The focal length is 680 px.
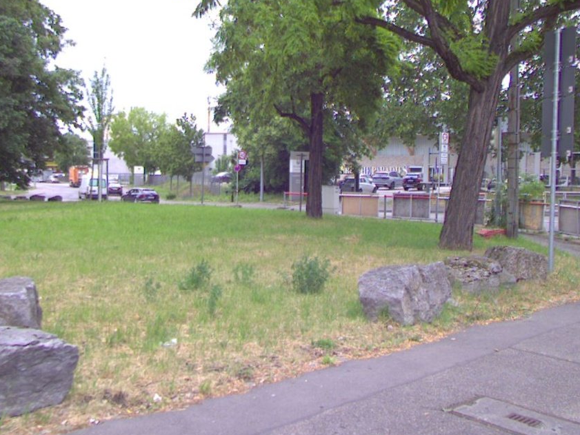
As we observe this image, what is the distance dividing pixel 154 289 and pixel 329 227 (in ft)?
35.2

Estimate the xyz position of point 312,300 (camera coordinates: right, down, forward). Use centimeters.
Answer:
(24, 89, 769)

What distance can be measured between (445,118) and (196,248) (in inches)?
1157

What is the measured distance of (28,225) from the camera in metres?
16.5

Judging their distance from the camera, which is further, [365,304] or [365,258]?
[365,258]

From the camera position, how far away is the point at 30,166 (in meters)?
36.8

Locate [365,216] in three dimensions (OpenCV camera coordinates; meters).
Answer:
(2.54, -0.05, 23.93)

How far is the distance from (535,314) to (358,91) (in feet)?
53.6

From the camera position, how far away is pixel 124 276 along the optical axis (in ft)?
28.9

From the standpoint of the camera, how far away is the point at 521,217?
1791 centimetres

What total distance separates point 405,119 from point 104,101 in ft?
58.2

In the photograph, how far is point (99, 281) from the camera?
8256 mm

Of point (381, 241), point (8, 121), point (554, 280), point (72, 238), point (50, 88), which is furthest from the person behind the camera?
point (50, 88)

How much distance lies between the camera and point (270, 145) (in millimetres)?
48282

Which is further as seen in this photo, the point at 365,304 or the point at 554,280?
the point at 554,280

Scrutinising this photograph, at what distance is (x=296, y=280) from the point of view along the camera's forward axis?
28.5 ft

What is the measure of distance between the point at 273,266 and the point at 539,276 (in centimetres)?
399

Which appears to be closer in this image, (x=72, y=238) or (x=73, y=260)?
(x=73, y=260)

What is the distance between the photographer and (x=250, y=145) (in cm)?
4918

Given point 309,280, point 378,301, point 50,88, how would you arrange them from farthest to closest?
point 50,88 > point 309,280 > point 378,301

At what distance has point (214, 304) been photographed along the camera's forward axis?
6924 mm

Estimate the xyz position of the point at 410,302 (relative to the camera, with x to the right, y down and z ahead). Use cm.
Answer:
(115, 79, 674)

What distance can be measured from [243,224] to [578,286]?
9351 millimetres
